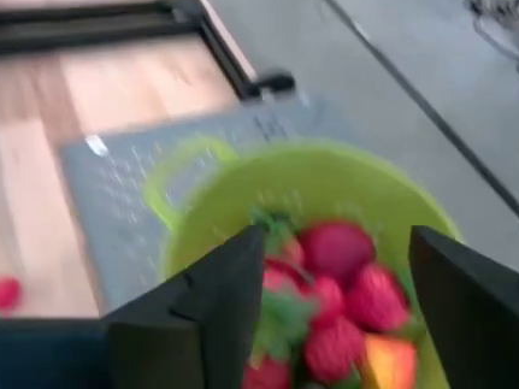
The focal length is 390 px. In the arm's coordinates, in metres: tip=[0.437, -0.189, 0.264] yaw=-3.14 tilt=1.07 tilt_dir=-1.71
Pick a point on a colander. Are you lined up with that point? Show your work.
Colander: pixel (318, 180)
Where the gripper would land if lowered vertically: (280, 328)
Error right in the picture ≈ 0.021 m
Error up in the picture ≈ 0.091 m
Picture right, in the arm's axes = (cos(yaw), sin(yaw)) = (cos(-3.14), sin(-3.14)) = (-1.000, -0.002)
Picture up, in the arm's axes = (-sin(yaw), cos(yaw)) = (0.002, -1.000)
Move = error right · picture right + error up · picture up = 0.021 · (-1.000, -0.002) + 0.091 · (0.002, -1.000) = (-0.021, -0.091) m
Goal = tip + move = (0.437, -0.189) + (-0.021, -0.091) = (0.416, -0.280) m
Length of the move = √((-0.021)² + (-0.091)²) = 0.093 m
Lined up (within 0.02 m)? 0.093 ≥ 0.02, so no
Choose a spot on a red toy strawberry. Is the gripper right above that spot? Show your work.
Red toy strawberry: pixel (377, 302)
Where the gripper would land if lowered vertically: (280, 328)
Error right in the picture ≈ 0.047 m
Error up in the picture ≈ 0.016 m
Picture right, in the arm's axes = (cos(yaw), sin(yaw)) = (cos(-3.14), sin(-3.14)) = (-1.000, -0.002)
Picture up, in the arm's axes = (-sin(yaw), cos(yaw)) = (0.002, -1.000)
Move = error right · picture right + error up · picture up = 0.047 · (-1.000, -0.002) + 0.016 · (0.002, -1.000) = (-0.047, -0.016) m
Goal = tip + move = (0.437, -0.189) + (-0.047, -0.016) = (0.390, -0.205) m
Length of the move = √((-0.047)² + (-0.016)²) = 0.050 m
Lined up (within 0.02 m)? 0.050 ≥ 0.02, so no
